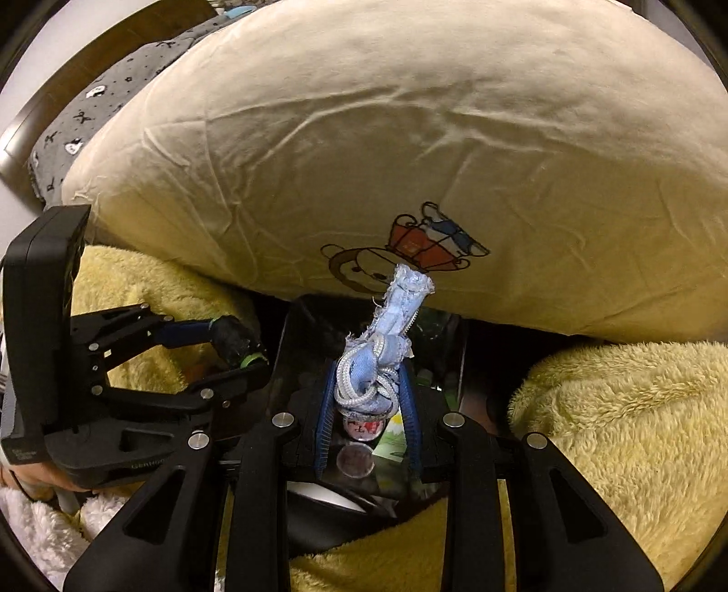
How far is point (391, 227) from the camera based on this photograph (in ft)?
0.492

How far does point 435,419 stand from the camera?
7.8 cm

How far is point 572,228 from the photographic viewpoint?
0.102m

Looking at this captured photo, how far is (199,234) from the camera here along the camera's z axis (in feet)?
0.674

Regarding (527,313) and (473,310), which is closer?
(527,313)

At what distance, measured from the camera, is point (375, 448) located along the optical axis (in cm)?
37.7

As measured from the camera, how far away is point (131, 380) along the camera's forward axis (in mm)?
195

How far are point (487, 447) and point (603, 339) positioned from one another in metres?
0.229

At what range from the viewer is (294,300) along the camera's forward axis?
31.6 centimetres

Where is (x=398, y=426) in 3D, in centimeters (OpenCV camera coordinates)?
(5.2, 18.8, 38.2)

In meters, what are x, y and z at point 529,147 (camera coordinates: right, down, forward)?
(0.062, -0.057, 0.080)

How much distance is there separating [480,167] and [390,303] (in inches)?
2.90

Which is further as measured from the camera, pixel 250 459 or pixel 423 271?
pixel 423 271

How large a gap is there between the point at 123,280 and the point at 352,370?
294 mm

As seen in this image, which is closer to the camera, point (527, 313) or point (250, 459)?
point (250, 459)

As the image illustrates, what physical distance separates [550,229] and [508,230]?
0.86 inches

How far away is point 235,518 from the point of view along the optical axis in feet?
0.131
